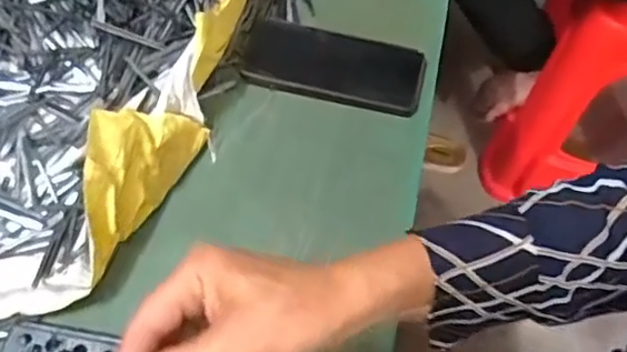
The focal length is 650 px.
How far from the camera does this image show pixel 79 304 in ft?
1.557

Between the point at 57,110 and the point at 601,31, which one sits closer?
the point at 57,110

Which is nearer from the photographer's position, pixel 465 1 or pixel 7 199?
pixel 7 199

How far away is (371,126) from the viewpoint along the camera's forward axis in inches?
22.98

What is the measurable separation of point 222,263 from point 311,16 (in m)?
0.394

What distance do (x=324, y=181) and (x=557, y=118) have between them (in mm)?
654

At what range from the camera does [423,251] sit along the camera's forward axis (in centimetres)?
34.2

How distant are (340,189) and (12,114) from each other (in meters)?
0.284

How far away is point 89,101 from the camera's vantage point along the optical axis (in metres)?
0.564

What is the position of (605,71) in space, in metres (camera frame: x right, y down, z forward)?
(0.443, -0.159, 0.982)

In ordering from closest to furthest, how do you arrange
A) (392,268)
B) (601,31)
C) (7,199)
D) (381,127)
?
(392,268), (7,199), (381,127), (601,31)

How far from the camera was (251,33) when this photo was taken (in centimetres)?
63.8

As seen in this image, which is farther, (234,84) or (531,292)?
(234,84)

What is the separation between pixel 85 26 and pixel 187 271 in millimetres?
378

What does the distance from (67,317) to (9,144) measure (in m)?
0.162

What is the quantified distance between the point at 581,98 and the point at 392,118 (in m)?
0.574

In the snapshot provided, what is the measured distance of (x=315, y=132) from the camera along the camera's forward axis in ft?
1.887

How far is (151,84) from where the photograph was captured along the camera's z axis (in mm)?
579

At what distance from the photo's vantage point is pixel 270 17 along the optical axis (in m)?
0.653

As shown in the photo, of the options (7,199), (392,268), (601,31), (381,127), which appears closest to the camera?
(392,268)

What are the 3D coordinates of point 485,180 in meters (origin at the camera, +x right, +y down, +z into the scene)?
(0.326, 0.008, 1.228)

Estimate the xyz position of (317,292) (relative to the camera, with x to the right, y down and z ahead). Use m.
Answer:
(0.002, 0.058, 0.322)

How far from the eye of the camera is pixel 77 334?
1.325 feet
